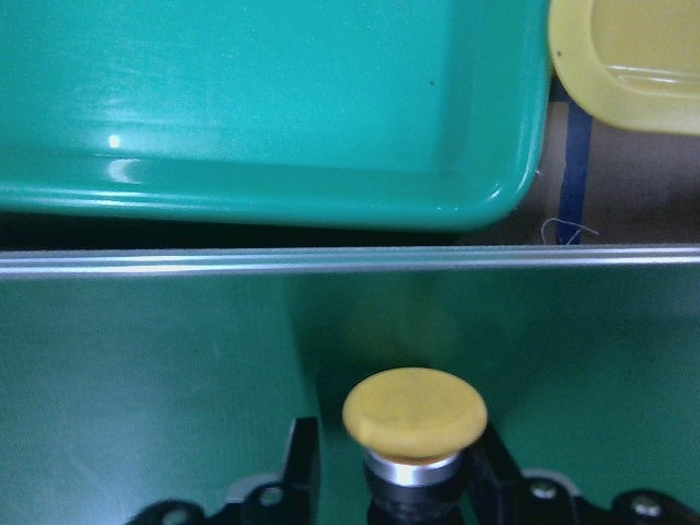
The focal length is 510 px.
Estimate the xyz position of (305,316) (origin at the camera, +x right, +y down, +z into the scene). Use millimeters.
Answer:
(-13, 15, 148)

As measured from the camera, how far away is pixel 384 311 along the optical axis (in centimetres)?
14.9

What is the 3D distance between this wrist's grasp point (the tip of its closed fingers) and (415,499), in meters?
0.032

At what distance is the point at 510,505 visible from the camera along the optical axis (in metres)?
0.115

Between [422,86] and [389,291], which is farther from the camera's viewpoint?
[422,86]

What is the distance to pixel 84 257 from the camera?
15.1 cm

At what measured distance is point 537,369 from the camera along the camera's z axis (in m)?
0.155

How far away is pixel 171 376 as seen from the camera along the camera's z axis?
15.1cm

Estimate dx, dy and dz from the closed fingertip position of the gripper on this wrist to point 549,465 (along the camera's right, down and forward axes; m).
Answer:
(0.051, 0.007, 0.002)

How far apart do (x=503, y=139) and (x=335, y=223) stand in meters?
0.070

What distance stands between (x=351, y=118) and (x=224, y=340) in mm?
104

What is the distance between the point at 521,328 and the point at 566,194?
0.293 ft

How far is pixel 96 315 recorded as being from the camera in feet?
0.478

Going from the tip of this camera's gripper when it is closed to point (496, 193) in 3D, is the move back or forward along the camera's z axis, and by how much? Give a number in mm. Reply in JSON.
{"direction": "forward", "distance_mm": 29}

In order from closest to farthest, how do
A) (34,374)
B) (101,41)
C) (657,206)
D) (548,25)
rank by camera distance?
(34,374), (548,25), (101,41), (657,206)

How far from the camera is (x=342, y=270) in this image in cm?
14.6

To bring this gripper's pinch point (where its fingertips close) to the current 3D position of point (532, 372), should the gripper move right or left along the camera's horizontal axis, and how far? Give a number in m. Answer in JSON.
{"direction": "right", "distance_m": 0.043}

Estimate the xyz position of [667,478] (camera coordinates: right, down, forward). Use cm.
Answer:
(10.4, 7.0, 16.5)

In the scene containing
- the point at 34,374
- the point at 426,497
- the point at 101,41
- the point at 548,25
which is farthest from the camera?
the point at 101,41

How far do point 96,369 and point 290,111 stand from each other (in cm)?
11.7

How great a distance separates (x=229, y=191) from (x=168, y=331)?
63 millimetres

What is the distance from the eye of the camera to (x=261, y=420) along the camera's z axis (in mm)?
155

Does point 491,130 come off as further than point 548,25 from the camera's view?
Yes

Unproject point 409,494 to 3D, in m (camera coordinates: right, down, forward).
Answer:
(0.015, 0.058, 0.128)

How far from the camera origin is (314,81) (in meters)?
0.199

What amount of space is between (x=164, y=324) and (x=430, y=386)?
0.078 meters
